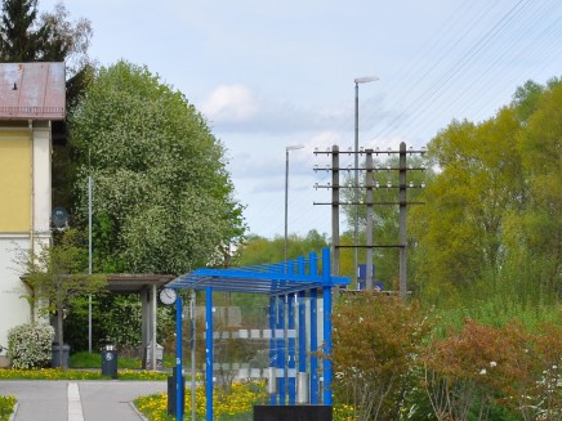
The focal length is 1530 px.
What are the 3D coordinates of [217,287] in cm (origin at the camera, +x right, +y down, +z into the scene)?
(-92, 112, 2213)

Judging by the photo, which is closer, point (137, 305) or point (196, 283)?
point (196, 283)

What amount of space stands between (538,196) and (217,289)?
38.0 m

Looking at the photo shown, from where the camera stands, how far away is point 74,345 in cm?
5820

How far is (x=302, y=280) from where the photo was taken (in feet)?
63.0

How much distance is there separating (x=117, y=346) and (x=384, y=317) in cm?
3256

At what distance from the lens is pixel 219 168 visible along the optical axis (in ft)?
250

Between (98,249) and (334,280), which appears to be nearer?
(334,280)

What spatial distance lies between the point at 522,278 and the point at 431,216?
36696 millimetres

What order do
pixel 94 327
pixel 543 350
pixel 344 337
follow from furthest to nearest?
1. pixel 94 327
2. pixel 344 337
3. pixel 543 350

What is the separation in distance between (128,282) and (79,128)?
14937mm

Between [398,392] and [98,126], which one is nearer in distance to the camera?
[398,392]

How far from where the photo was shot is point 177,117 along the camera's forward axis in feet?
215

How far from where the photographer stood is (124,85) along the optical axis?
6804 cm

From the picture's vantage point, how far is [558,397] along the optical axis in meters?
17.7

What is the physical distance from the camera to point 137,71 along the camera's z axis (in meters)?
70.5

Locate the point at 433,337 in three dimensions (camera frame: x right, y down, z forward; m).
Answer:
(2.01, 1.69, 20.58)

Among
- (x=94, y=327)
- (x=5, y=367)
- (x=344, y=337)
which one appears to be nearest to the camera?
(x=344, y=337)

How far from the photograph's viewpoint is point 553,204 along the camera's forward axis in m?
58.1

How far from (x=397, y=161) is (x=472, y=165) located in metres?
3.34

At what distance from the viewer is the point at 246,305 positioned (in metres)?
27.6

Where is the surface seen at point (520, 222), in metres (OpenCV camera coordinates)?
(8.85, 0.44, 58.31)

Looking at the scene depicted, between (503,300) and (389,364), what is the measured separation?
9.61 ft
